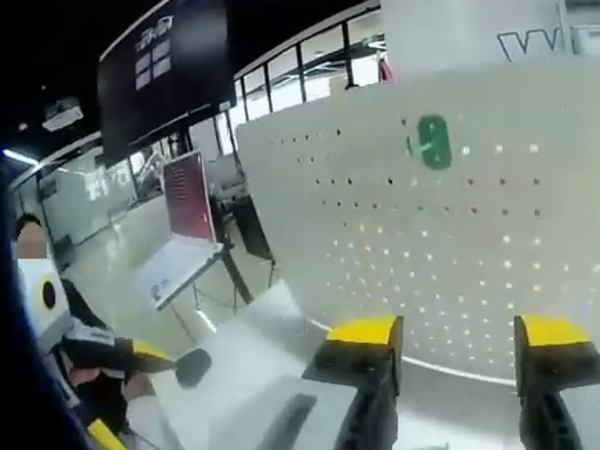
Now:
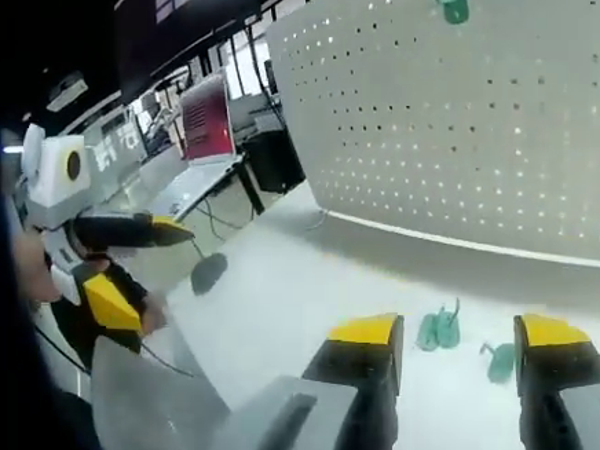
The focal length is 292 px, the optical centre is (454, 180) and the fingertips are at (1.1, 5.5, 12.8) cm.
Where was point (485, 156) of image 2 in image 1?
[475, 288]
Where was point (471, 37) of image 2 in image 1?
[455, 180]
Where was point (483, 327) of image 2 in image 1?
out of view
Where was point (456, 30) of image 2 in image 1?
[437, 177]
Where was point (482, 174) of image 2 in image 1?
[471, 308]
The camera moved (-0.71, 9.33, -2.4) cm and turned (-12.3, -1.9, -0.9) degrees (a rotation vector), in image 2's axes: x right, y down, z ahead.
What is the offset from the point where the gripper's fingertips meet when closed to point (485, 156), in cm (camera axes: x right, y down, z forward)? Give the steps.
Match in image 1: (475, 288)
Lens distortion: too large to triangulate
Estimated depth ≈ 32.4 cm
Right of the camera = (x - centre x) × depth / focal length = (485 - 454) × 32.4 / 292 = 3.4 cm
Down from the camera = (y - centre y) × depth / focal length = (156 - 180) × 32.4 / 292 = -2.7 cm
From the fingertips = (right, down, depth) - fingertips = (3.4, -2.7, 32.4) - (1.1, 5.5, 12.8) = (2.3, -8.2, 19.6) cm
Is that point where the fingertips would close? no
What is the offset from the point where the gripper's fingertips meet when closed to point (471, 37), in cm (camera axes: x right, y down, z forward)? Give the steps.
Match in image 1: (455, 180)
Lens distortion: too large to triangulate
Estimated depth ≈ 26.1 cm
Right of the camera ≈ 1.7 cm
Down from the camera ≈ -13.9 cm
From the fingertips = (right, down, depth) - fingertips = (1.7, -13.9, 26.1) - (1.1, 5.5, 12.8) = (0.6, -19.4, 13.3) cm
Is that point where the fingertips would close? no
